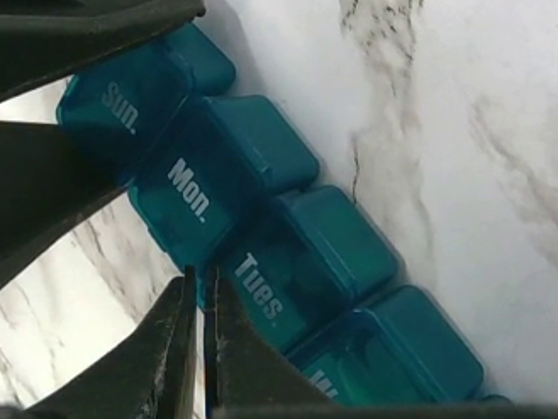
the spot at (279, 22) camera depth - 15.9cm
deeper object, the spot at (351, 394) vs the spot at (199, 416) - The spot at (351, 394)
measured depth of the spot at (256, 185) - 14.5cm
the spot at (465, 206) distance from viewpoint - 14.2cm
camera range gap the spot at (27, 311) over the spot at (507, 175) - 11.3cm
